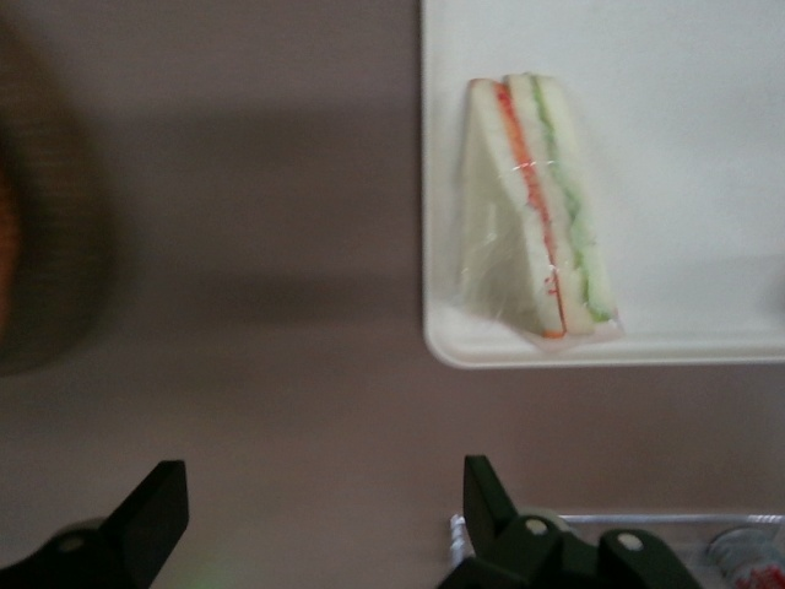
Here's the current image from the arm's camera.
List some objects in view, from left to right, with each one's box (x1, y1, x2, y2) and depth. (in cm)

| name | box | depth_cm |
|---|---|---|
| brown woven basket | [0, 18, 114, 374] | 33.2 |
| white tray | [422, 0, 785, 367] | 27.0 |
| wrapped sandwich | [462, 74, 621, 348] | 27.7 |
| clear plastic bottle | [708, 528, 785, 589] | 41.6 |

